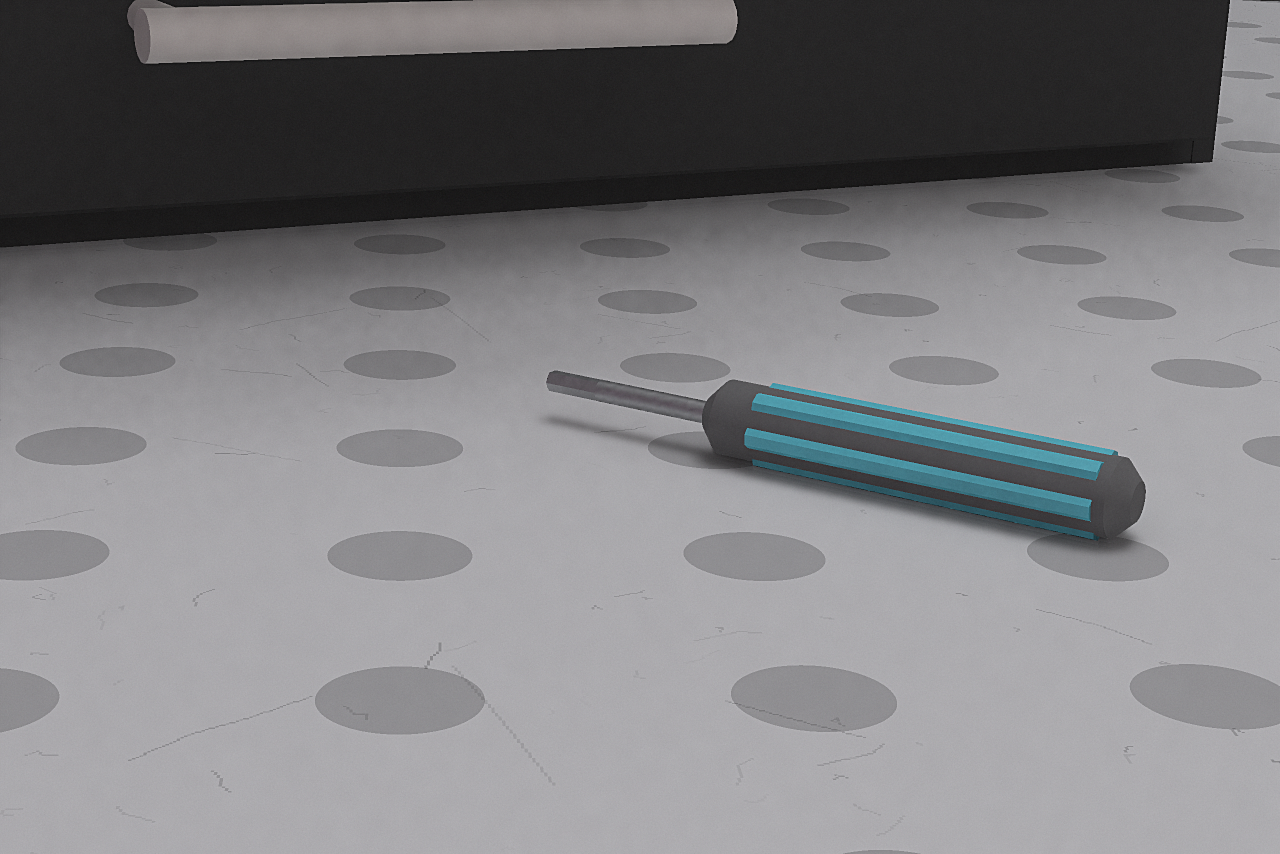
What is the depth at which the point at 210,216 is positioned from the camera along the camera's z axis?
527mm

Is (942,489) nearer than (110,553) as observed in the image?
No

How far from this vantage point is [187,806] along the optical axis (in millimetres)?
253

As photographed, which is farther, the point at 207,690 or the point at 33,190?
the point at 33,190

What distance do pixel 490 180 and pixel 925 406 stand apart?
0.543 ft

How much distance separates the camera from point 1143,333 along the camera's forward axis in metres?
0.472

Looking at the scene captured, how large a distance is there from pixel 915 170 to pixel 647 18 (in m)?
0.129

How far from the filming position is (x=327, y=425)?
39.0cm

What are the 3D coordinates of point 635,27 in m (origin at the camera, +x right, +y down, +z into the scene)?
(-0.001, -0.088, 0.513)

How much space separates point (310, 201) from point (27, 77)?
0.076 meters

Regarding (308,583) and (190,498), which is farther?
(190,498)

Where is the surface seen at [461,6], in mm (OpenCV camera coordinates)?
(-38, -89, 494)

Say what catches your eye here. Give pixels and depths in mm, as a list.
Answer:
- screwdriver (902,453): 358 mm

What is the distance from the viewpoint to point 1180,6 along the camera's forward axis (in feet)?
2.072

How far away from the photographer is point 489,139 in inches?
21.36

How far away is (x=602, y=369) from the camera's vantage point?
43.0cm

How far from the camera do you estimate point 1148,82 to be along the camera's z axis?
634 millimetres

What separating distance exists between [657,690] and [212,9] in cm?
23.3
